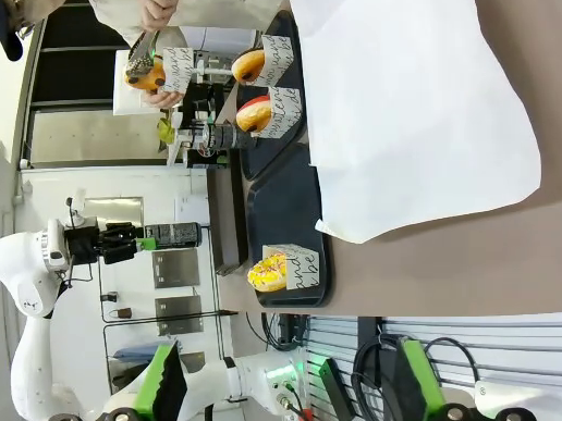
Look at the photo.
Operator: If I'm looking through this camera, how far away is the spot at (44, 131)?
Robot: Somewhere near 3.234 m.
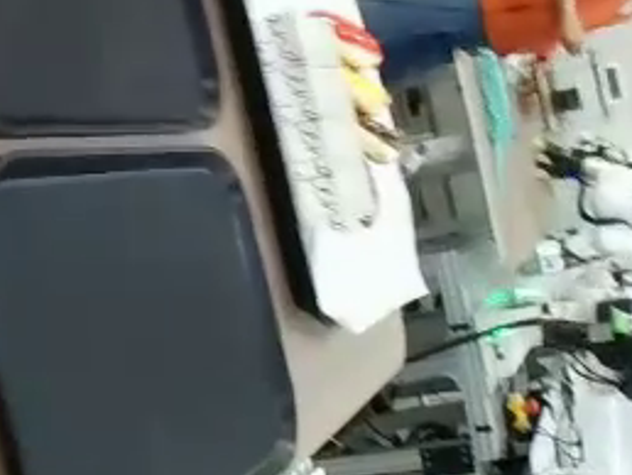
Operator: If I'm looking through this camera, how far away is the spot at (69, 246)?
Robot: Somewhere near 0.507 m.
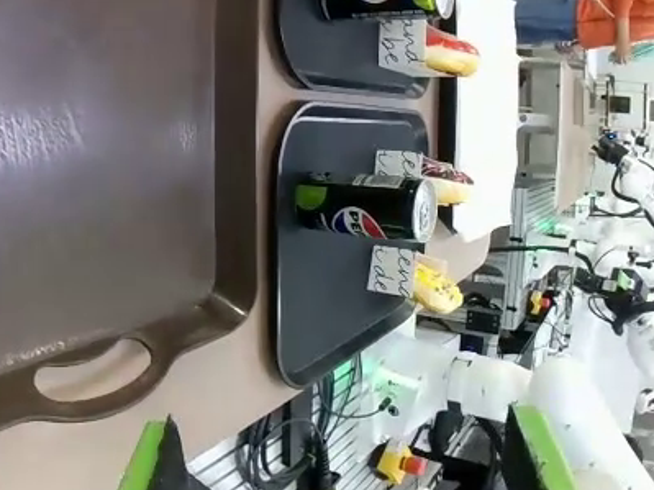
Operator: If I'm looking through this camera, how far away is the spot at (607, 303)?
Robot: Somewhere near 1.099 m.
